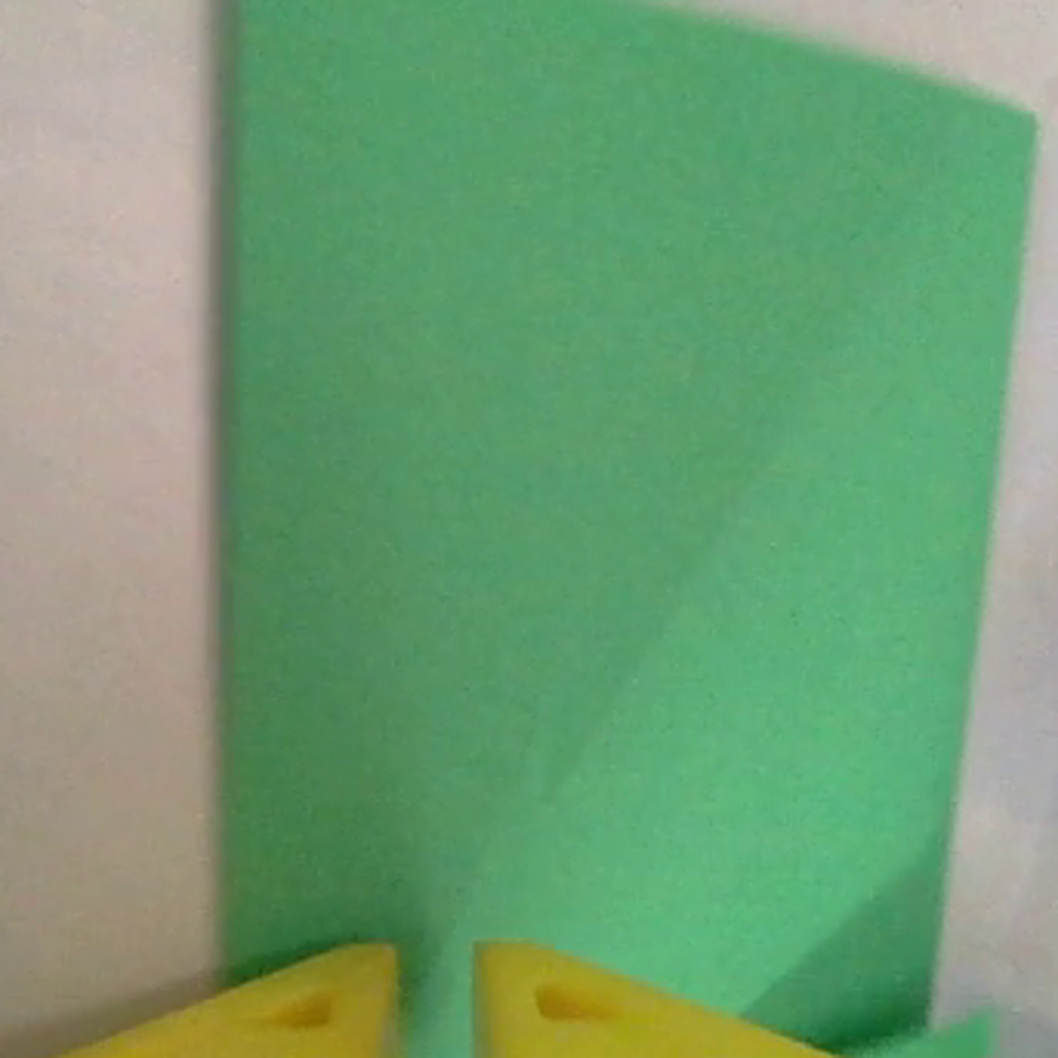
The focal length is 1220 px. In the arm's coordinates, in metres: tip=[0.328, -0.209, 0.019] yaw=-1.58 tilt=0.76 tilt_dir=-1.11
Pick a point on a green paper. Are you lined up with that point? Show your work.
Green paper: pixel (624, 294)
Going straight down, the gripper lands at: (400, 988)
Gap right in the picture ≈ 0.025 m
Gap up in the picture ≈ 0.054 m
Picture right, in the arm's axes = (cos(yaw), sin(yaw)) = (cos(-1.58), sin(-1.58)) = (-0.009, -1.000)
Picture up, in the arm's axes = (-sin(yaw), cos(yaw)) = (1.000, -0.009)
Move = gap right × picture right + gap up × picture up = 0.025 × (-0.009, -1.000) + 0.054 × (1.000, -0.009) = (0.054, -0.025) m
Target = tip + move = (0.328, -0.209) + (0.054, -0.025) = (0.382, -0.234) m
Distance to move = √(0.054² + (-0.025)²) = 0.060 m
Lined up (within 0.02 m)? 0.060 ≥ 0.02, so no
